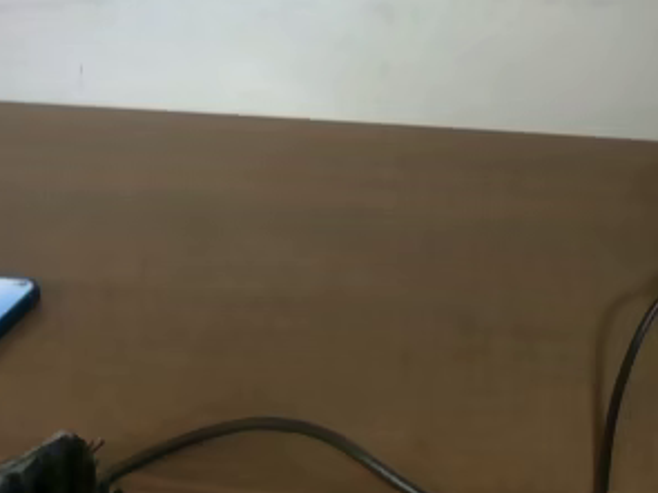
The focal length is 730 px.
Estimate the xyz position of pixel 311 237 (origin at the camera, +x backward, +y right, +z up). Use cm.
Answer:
(-47.3, -1.0, 0.6)

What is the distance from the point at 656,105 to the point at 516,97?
0.118 meters

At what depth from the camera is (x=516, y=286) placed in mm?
415

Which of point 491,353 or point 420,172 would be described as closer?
point 491,353

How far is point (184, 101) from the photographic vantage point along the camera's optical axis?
0.657 meters

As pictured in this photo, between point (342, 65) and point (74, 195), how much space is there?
0.230 metres

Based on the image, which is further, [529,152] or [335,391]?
[529,152]

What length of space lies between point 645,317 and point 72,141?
0.465m

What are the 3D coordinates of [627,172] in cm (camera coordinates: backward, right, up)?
(-53.1, 23.1, 5.7)

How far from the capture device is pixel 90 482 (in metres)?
0.101

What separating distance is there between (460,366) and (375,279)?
0.287 ft

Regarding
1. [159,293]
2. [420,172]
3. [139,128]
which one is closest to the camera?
[159,293]

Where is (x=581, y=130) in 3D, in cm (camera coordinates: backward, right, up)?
(-59.1, 21.5, 9.9)

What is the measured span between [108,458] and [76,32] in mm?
433

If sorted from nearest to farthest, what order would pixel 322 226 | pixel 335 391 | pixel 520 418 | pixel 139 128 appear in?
pixel 520 418 < pixel 335 391 < pixel 322 226 < pixel 139 128

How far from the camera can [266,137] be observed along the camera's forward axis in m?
0.608

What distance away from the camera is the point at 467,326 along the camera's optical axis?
0.386 metres

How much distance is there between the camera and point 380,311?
1.319 ft

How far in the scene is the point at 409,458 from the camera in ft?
1.027

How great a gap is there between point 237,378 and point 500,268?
16.9 centimetres

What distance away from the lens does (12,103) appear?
685mm

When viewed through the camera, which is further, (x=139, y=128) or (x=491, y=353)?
(x=139, y=128)

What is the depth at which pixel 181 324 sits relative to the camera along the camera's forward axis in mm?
403
